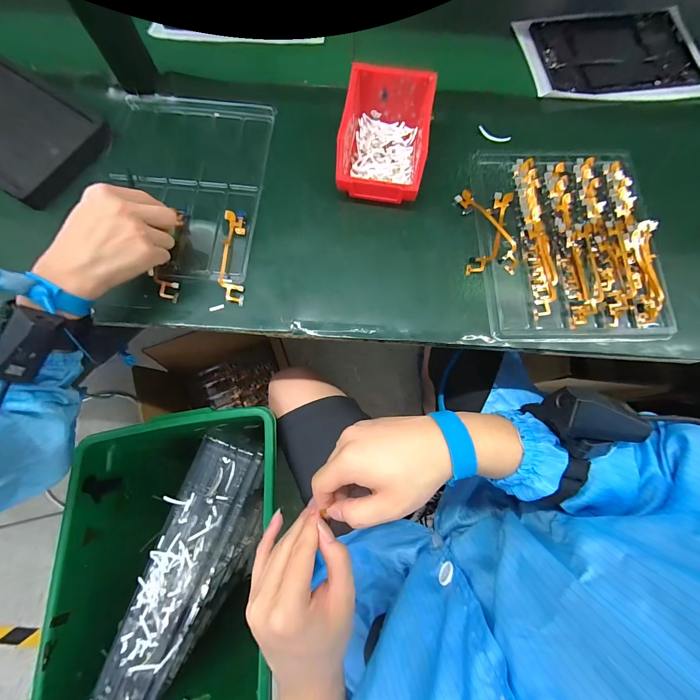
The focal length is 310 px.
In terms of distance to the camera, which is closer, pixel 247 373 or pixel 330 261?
pixel 330 261

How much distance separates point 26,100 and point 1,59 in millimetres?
104

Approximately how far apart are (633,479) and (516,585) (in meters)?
0.12

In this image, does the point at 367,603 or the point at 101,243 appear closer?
the point at 101,243

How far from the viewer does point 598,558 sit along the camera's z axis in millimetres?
196

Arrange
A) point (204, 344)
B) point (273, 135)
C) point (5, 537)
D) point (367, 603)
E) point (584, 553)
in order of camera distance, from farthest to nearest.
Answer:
point (5, 537) → point (204, 344) → point (273, 135) → point (367, 603) → point (584, 553)

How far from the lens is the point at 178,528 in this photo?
0.48 meters

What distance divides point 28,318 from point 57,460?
0.17m

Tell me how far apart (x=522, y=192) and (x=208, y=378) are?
0.94 m

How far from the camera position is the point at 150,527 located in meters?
0.59

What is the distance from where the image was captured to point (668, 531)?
0.20 meters

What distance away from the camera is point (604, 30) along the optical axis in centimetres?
54.6

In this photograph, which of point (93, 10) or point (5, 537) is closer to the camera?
point (93, 10)

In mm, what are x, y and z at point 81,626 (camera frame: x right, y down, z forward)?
(-397, 410, 459)

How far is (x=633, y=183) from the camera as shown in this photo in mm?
424

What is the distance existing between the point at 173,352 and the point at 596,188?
98.9cm

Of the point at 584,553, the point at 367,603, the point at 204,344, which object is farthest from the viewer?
the point at 204,344

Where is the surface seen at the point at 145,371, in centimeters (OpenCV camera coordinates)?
(-54.1, 5.8, 82.0)

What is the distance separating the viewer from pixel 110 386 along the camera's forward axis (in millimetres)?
1087

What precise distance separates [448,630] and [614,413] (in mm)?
203

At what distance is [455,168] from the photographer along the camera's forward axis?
1.463 ft

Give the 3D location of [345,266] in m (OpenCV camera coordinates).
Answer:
(-0.006, -0.106, 0.394)

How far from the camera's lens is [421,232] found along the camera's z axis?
412 mm
